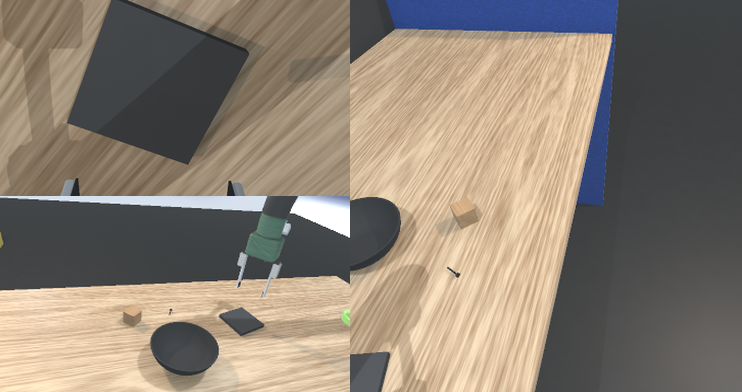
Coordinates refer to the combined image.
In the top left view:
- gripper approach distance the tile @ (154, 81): 0.092 m
